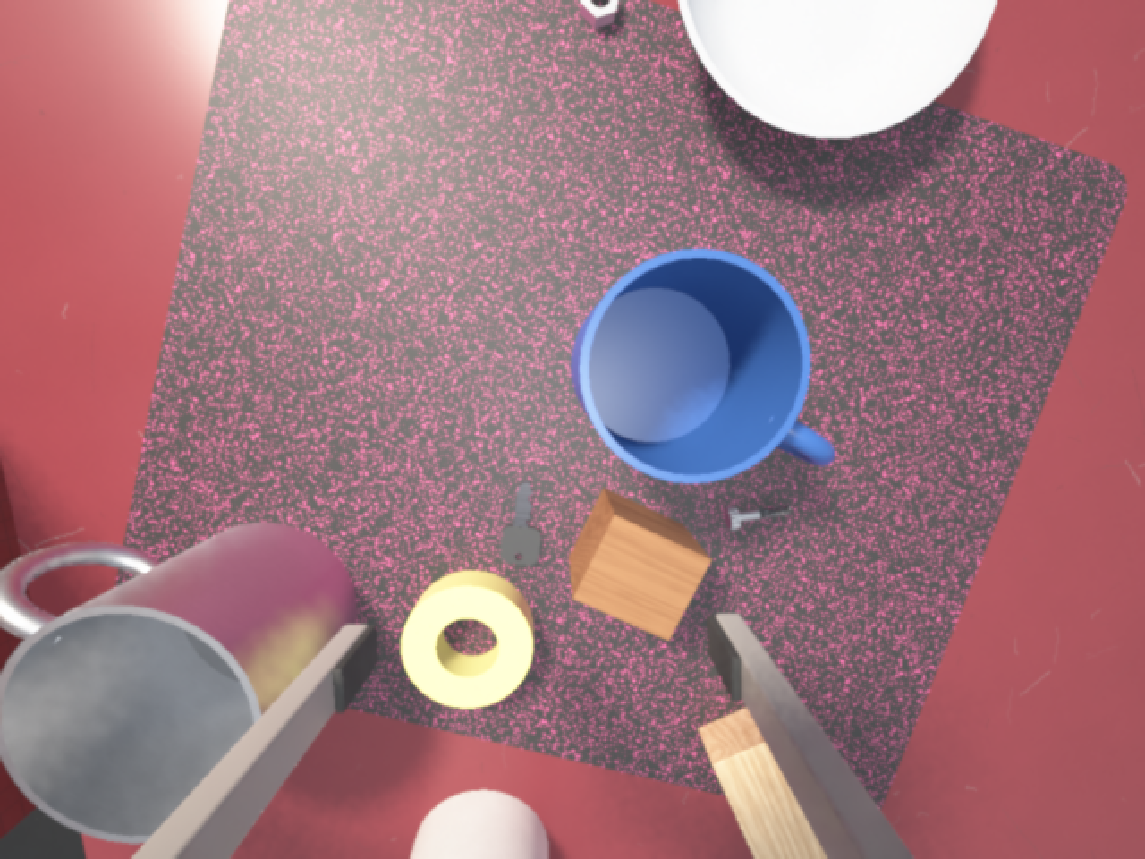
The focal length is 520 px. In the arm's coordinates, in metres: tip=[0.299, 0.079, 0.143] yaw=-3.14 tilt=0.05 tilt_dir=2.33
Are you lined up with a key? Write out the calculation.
Key: pixel (521, 532)
Where the gripper would land: (546, 509)
Error right in the picture ≈ -0.014 m
Error up in the picture ≈ -0.011 m
Picture right, in the arm's axes = (cos(yaw), sin(yaw)) = (cos(-3.14), sin(-3.14)) = (-1.000, -0.002)
Picture up, in the arm's axes = (-sin(yaw), cos(yaw)) = (0.002, -1.000)
Move = error right × picture right + error up × picture up = -0.014 × (-1.000, -0.002) + (-0.011) × (0.002, -1.000) = (0.014, 0.011) m
Target = tip + move = (0.299, 0.079) + (0.014, 0.011) = (0.313, 0.090) m
Length of the move = √(0.014² + 0.011²) = 0.018 m
Lined up (within 0.02 m)? 0.018 < 0.02, so yes
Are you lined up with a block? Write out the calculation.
Block: pixel (636, 564)
Where the gripper would land: (546, 509)
Error right in the picture ≈ 0.039 m
Error up in the picture ≈ -0.012 m
Picture right, in the arm's axes = (cos(yaw), sin(yaw)) = (cos(-3.14), sin(-3.14)) = (-1.000, -0.002)
Picture up, in the arm's axes = (-sin(yaw), cos(yaw)) = (0.002, -1.000)
Move = error right × picture right + error up × picture up = 0.039 × (-1.000, -0.002) + (-0.012) × (0.002, -1.000) = (-0.039, 0.012) m
Target = tip + move = (0.299, 0.079) + (-0.039, 0.012) = (0.260, 0.091) m
Length of the move = √((-0.039)² + 0.012²) = 0.041 m
Lined up (within 0.02 m)? 0.041 ≥ 0.02, so no
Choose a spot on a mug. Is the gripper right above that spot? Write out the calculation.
Mug: pixel (696, 367)
Where the gripper would land: (546, 509)
Error right in the picture ≈ 0.078 m
Error up in the picture ≈ 0.071 m
Picture right, in the arm's axes = (cos(yaw), sin(yaw)) = (cos(-3.14), sin(-3.14)) = (-1.000, -0.002)
Picture up, in the arm's axes = (-sin(yaw), cos(yaw)) = (0.002, -1.000)
Move = error right × picture right + error up × picture up = 0.078 × (-1.000, -0.002) + 0.071 × (0.002, -1.000) = (-0.078, -0.071) m
Target = tip + move = (0.299, 0.079) + (-0.078, -0.071) = (0.221, 0.008) m
Length of the move = √((-0.078)² + (-0.071)²) = 0.105 m
Lined up (within 0.02 m)? 0.105 ≥ 0.02, so no
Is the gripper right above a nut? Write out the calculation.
Nut: pixel (598, 15)
Where the gripper would land: (546, 509)
Error right in the picture ≈ 0.031 m
Error up in the picture ≈ 0.230 m
Picture right, in the arm's axes = (cos(yaw), sin(yaw)) = (cos(-3.14), sin(-3.14)) = (-1.000, -0.002)
Picture up, in the arm's axes = (-sin(yaw), cos(yaw)) = (0.002, -1.000)
Move = error right × picture right + error up × picture up = 0.031 × (-1.000, -0.002) + 0.230 × (0.002, -1.000) = (-0.031, -0.230) m
Target = tip + move = (0.299, 0.079) + (-0.031, -0.230) = (0.268, -0.151) m
Length of the move = √((-0.031)² + (-0.230)²) = 0.232 m
Lined up (within 0.02 m)? 0.232 ≥ 0.02, so no
